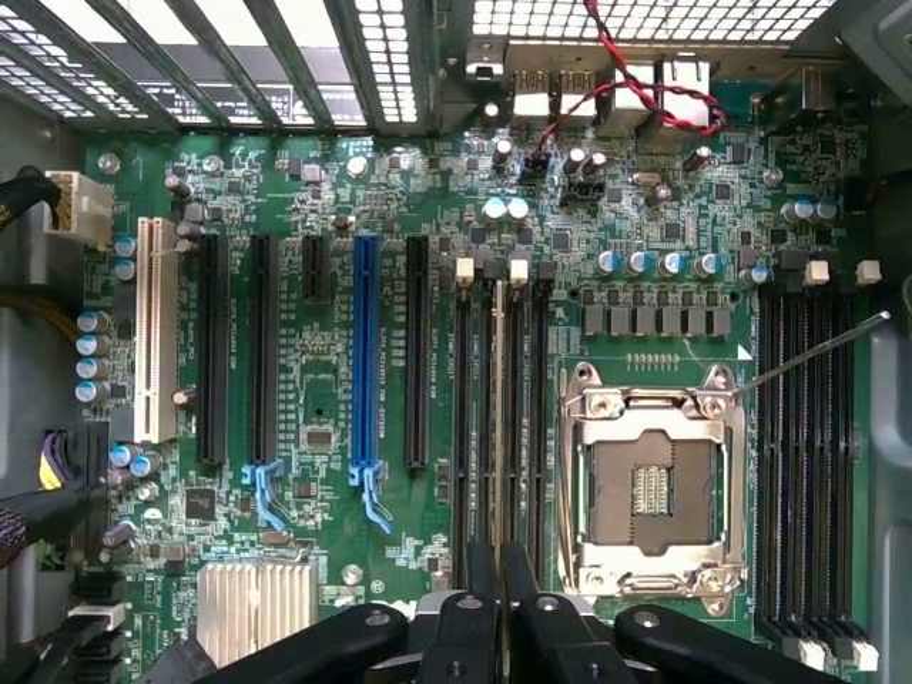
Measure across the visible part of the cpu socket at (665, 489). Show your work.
Physical size ≈ 7.8 cm
Endpoints: (557, 489), (744, 489)
Size in pixels = 744 − 557 = 187 px
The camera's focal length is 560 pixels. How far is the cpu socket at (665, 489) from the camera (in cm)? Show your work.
Distance from the camera = focal length × physical size ÷ size in pixels = 560 × 7.8 ÷ 187 = 23.4 cm
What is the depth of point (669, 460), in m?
0.228
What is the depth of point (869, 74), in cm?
21.3
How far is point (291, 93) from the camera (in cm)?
21.3
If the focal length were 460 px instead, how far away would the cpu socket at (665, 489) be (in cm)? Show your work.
Distance from the camera = focal length × physical size ÷ size in pixels = 460 × 7.8 ÷ 187 = 19.2 cm
